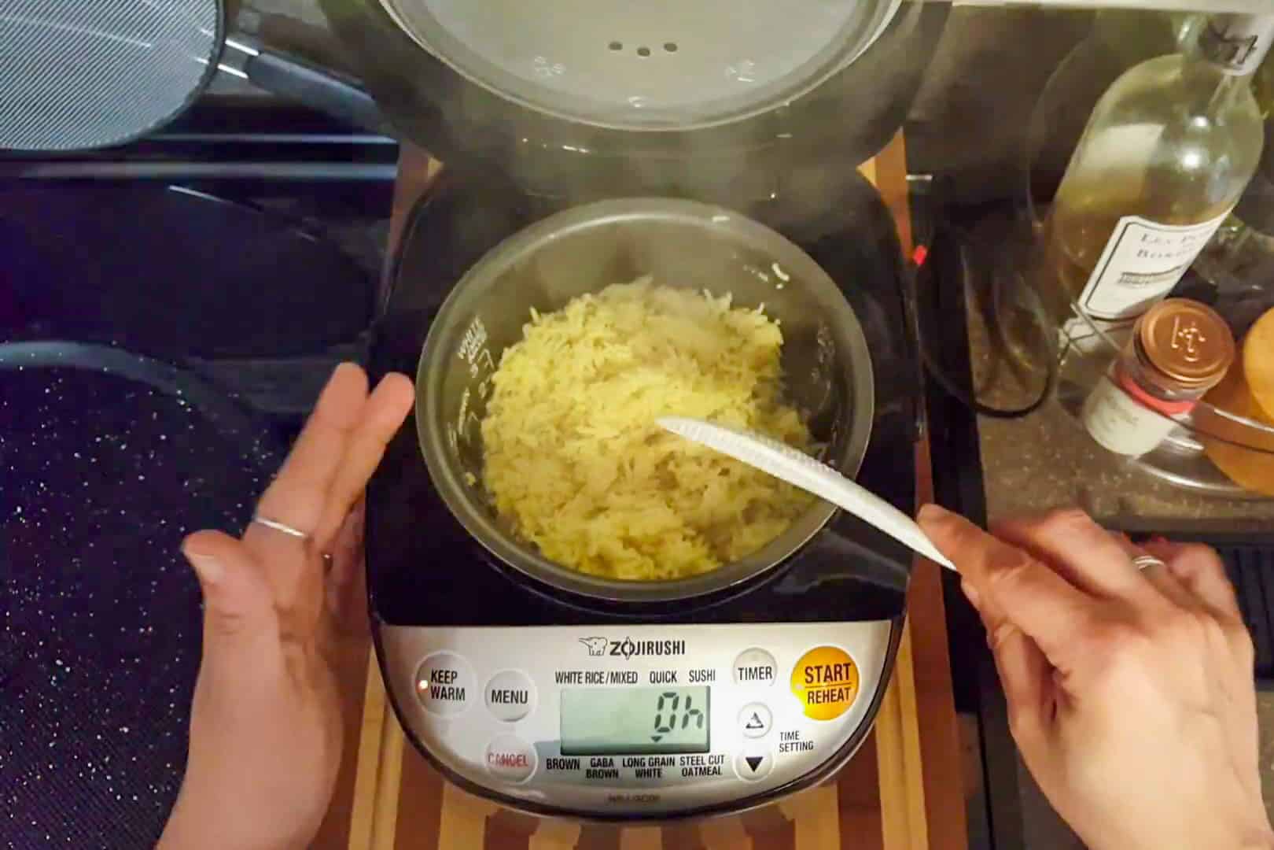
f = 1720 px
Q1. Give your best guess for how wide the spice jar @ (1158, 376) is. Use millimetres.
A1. 44 millimetres

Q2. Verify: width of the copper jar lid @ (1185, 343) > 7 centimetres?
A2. no

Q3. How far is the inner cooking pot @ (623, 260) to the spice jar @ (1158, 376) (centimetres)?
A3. 26.2 centimetres

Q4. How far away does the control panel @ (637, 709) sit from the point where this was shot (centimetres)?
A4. 74.7 centimetres

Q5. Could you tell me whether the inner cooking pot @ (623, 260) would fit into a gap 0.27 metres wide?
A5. yes

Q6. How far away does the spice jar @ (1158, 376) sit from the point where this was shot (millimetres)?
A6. 810 millimetres

